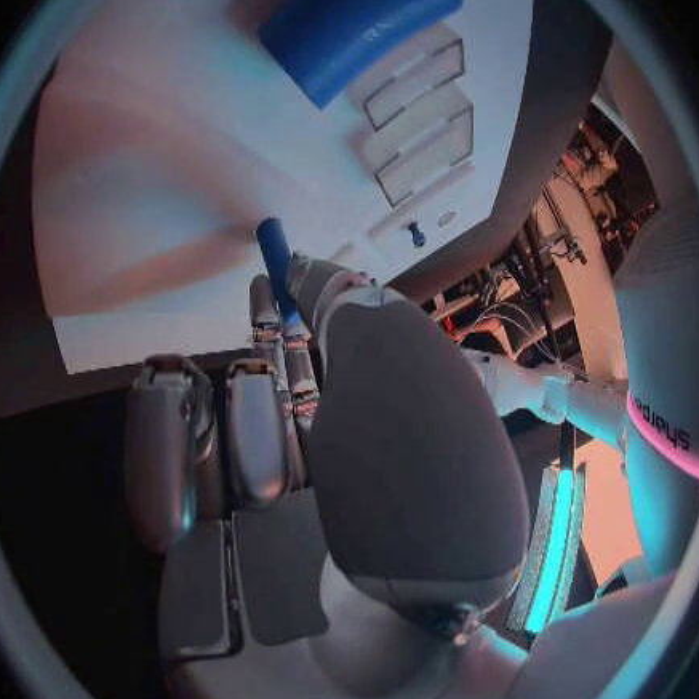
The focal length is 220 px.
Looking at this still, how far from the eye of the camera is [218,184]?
85 mm

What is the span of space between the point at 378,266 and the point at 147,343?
26.4 cm

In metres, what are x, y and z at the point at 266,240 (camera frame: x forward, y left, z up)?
(0.120, 0.050, 0.053)

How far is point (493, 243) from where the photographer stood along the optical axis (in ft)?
1.39

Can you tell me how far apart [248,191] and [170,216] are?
0.04 meters

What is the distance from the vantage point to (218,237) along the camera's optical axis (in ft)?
0.37

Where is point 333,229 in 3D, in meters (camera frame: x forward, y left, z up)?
(0.168, 0.013, 0.079)

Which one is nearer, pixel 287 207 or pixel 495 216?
pixel 287 207

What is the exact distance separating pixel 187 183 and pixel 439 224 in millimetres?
243

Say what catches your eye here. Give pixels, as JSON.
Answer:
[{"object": "board", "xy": [155, 183]}]

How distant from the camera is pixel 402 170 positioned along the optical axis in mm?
112

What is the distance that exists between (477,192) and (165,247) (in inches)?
11.44

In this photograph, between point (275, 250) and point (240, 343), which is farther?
point (240, 343)

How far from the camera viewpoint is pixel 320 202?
13.5 centimetres

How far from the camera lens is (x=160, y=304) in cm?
12.5

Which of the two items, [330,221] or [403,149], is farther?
[330,221]

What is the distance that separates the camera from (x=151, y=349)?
158 mm

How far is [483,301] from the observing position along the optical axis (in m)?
1.34
